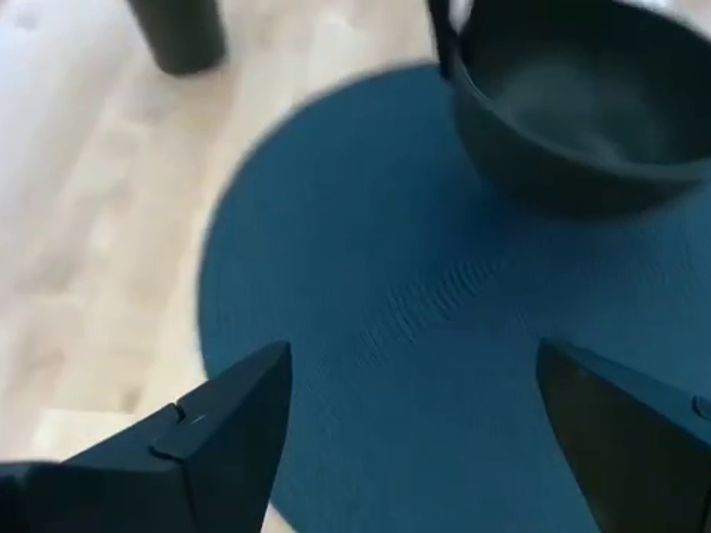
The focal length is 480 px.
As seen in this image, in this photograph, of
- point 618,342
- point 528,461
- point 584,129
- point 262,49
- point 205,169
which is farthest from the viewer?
point 262,49

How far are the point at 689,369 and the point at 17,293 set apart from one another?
384 millimetres

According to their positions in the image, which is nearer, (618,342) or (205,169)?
(618,342)

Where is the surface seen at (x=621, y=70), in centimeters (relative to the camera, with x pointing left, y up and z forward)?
(-15.9, 11.7, 28.1)

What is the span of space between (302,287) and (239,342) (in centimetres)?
4.8

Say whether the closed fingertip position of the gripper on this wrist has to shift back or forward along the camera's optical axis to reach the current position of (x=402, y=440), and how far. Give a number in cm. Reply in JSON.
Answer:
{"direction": "forward", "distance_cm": 12.9}

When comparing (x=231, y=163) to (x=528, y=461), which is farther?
(x=231, y=163)

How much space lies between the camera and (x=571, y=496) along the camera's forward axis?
0.224 metres

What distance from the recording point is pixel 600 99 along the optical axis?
0.944 ft

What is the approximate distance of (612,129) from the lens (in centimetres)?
28.2

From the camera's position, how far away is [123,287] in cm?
28.6

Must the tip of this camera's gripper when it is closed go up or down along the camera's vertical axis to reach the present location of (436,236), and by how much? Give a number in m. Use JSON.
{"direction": "up", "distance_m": 0.039}

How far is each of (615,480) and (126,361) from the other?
0.820ft

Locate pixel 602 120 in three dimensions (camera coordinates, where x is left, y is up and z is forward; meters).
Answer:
(-0.149, 0.088, 0.286)

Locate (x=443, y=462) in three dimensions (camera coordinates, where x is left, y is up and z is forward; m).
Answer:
(-0.043, -0.096, 0.232)

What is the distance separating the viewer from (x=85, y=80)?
1.249 feet

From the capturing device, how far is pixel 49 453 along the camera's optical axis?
238mm

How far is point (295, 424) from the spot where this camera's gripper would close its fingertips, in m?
0.152

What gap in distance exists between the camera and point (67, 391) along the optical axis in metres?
0.254

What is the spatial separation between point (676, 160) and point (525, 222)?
8.8 centimetres

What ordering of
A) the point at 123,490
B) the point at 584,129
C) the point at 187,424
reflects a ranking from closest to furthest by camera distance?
the point at 123,490 < the point at 187,424 < the point at 584,129

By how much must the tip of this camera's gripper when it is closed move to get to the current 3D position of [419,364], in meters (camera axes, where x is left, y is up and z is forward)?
(-0.022, -0.033, 0.149)

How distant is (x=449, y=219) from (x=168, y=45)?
9.74 inches

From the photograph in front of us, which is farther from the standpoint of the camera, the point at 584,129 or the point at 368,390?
the point at 584,129

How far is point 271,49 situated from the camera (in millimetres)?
402

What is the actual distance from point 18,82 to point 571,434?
457 mm

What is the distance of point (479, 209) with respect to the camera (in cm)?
31.2
